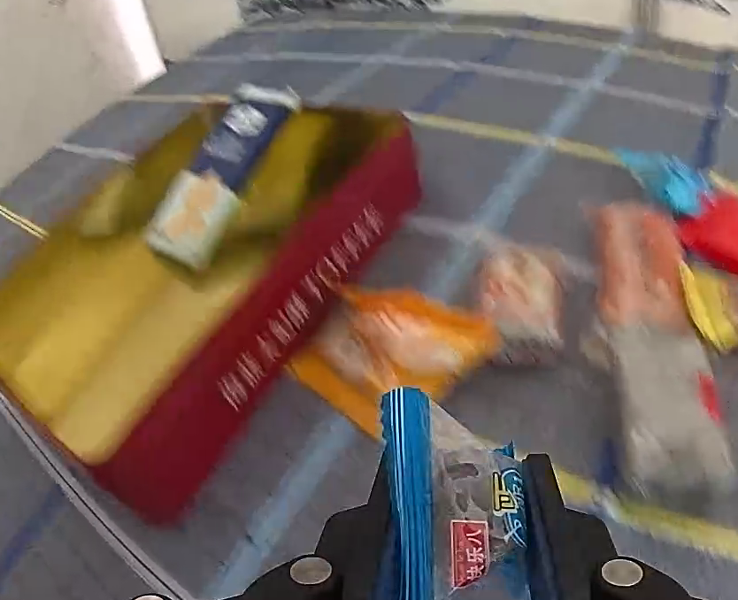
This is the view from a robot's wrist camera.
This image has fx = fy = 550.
Find out if the point at (539, 508) is farther than 20 centimeters from the camera No
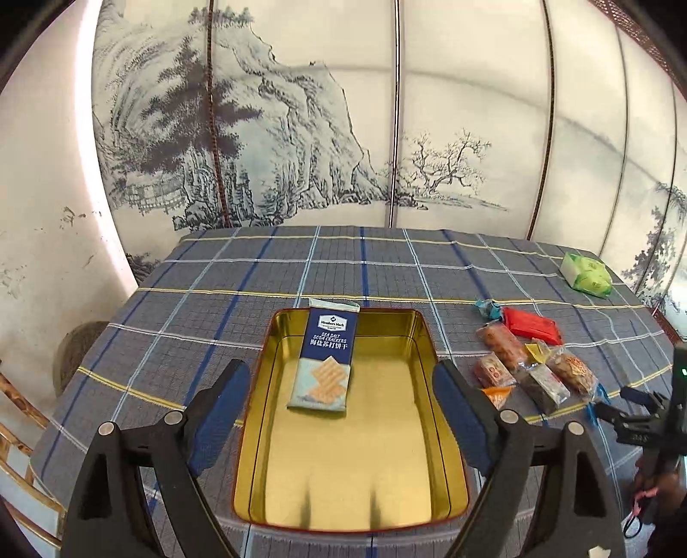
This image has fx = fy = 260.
Find out if the point at (475, 244) is farther than 100 centimeters from the camera No
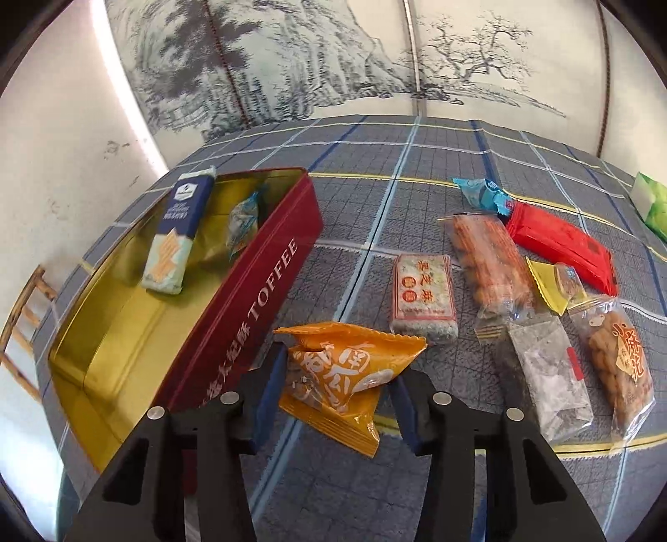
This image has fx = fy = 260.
Find out if the point at (393, 146) is farther than 50 centimeters from the camera No
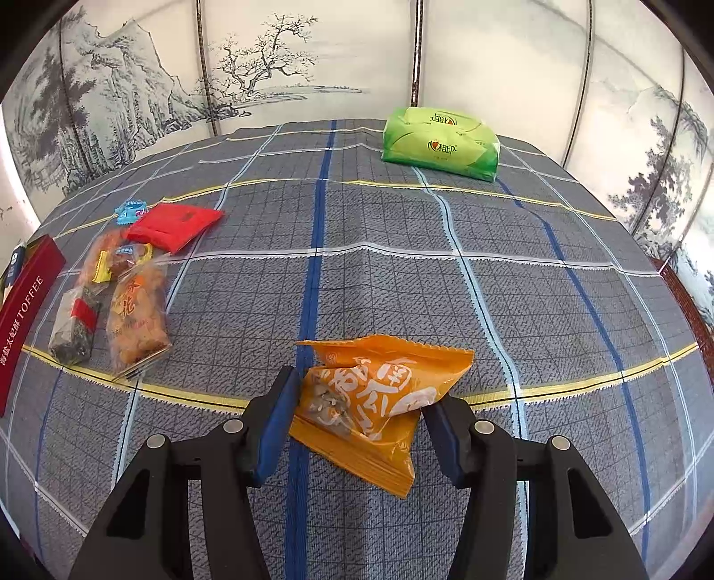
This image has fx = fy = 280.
Find out if the point at (501, 138) is farther than 88 centimeters from the camera No
